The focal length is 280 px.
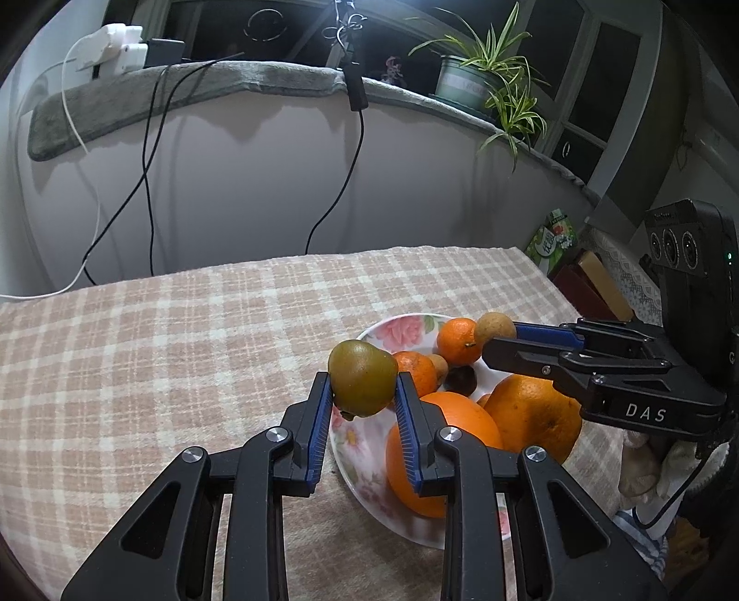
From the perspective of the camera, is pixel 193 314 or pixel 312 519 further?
pixel 193 314

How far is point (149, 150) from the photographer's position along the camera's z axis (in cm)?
23.2

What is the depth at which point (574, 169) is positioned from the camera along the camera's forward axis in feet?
4.650

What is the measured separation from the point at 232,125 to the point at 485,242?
2.087 ft

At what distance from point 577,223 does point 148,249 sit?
1299mm

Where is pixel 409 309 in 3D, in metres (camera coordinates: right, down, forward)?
(0.046, 0.003, 0.275)

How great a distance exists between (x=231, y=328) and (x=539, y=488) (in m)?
0.216

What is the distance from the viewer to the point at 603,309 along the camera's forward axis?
2.030 feet

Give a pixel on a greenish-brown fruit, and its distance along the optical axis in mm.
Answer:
[362,383], 106 mm

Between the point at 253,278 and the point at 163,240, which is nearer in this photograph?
the point at 253,278

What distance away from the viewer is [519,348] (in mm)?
133

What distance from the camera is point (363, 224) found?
482 mm

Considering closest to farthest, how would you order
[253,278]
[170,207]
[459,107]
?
[253,278] < [170,207] < [459,107]

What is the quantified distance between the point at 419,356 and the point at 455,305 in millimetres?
148

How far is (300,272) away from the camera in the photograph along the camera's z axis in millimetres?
271

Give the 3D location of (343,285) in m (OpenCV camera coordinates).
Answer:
(-0.019, -0.020, 0.275)

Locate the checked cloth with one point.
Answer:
[184, 333]

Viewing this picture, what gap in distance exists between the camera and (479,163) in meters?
0.477

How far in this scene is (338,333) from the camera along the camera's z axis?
9.11 inches
